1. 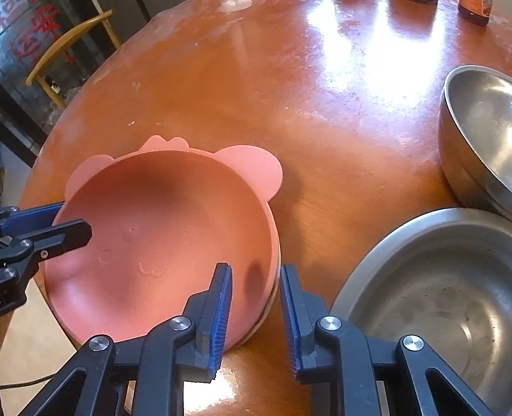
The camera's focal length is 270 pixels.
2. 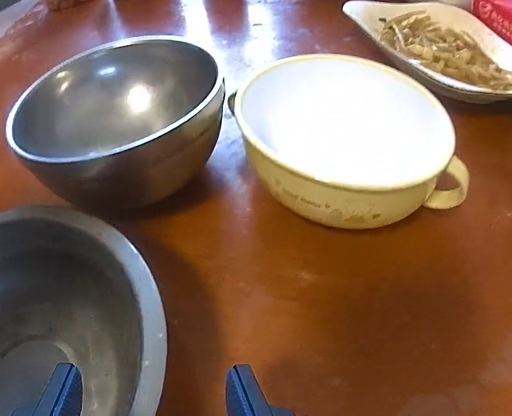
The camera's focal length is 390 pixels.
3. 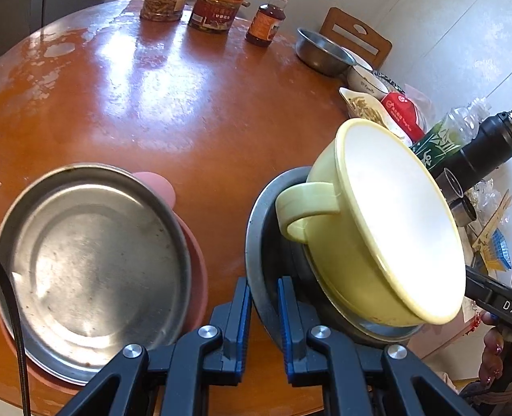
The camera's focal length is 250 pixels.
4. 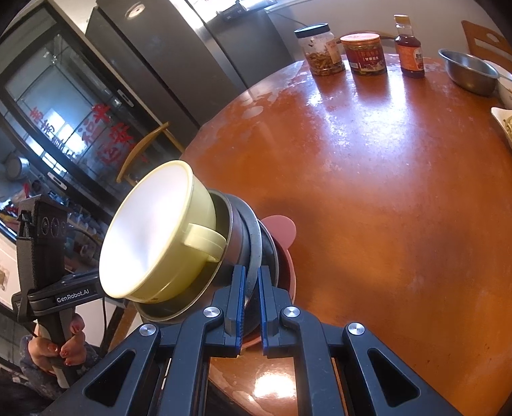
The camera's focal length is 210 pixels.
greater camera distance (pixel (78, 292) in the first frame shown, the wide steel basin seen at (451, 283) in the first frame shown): pixel (78, 292) in the first frame shown
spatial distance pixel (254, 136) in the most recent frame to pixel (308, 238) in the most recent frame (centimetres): 26
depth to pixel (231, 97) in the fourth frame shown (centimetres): 92
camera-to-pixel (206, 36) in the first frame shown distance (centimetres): 31
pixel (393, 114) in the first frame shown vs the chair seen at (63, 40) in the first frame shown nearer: pixel (393, 114) in the first frame shown
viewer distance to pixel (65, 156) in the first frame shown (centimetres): 25
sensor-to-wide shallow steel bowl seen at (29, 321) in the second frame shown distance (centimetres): 16
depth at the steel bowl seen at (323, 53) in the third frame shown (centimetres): 46
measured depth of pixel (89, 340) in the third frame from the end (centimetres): 16
